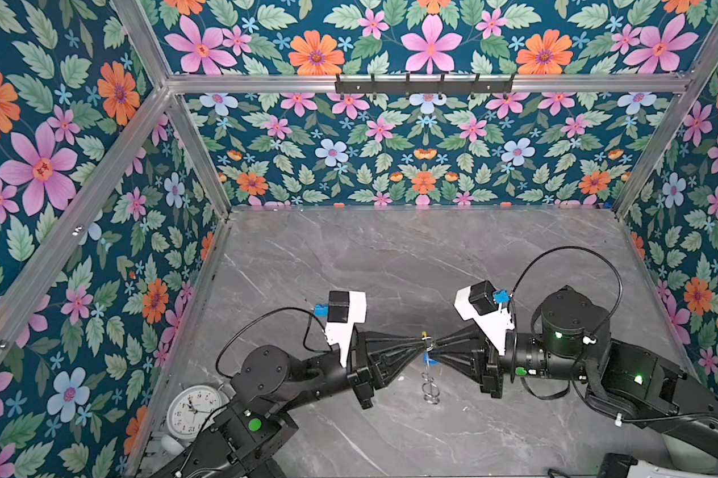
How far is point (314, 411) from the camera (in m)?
0.87
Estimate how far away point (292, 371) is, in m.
0.49
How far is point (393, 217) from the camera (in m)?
1.21
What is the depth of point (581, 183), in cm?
120.5
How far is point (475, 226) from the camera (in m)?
1.21
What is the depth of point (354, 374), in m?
0.50
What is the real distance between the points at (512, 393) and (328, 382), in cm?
51.2
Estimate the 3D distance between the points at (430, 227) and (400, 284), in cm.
21.6
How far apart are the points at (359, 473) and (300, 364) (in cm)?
40.1
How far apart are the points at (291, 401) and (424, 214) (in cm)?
77.0
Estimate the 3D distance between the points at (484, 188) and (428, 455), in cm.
72.9
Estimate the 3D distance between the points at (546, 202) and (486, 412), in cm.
67.4
